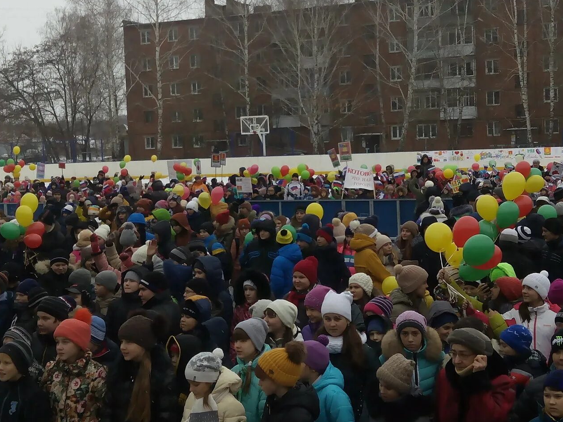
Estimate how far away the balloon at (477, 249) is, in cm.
657.4
